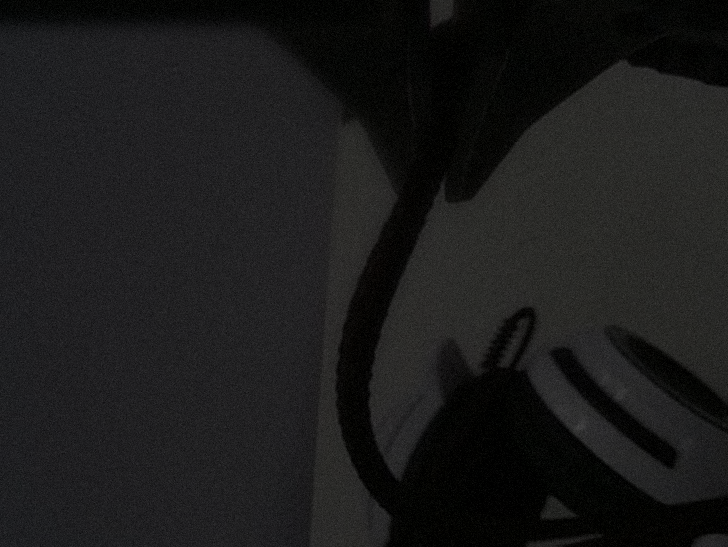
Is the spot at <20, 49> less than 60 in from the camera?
yes
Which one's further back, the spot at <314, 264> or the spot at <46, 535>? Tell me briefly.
I think the spot at <314, 264>.
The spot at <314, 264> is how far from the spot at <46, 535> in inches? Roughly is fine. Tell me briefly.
My estimate is 11 in.
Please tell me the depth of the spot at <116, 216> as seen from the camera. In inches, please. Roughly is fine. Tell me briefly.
Looks like 25 in.
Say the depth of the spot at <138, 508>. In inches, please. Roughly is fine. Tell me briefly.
I'd say 23 in.
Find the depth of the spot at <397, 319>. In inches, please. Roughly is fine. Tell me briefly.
Somewhere near 24 in.
